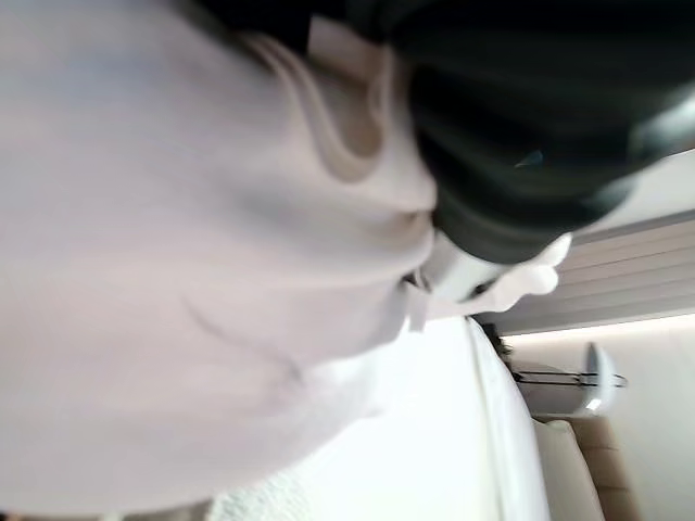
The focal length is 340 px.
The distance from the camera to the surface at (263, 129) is 7 cm.
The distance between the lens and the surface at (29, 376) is 7 cm.
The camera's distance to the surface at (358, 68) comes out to 7 cm.
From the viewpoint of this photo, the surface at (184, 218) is 7 cm away.
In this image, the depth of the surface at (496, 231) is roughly 7 cm.
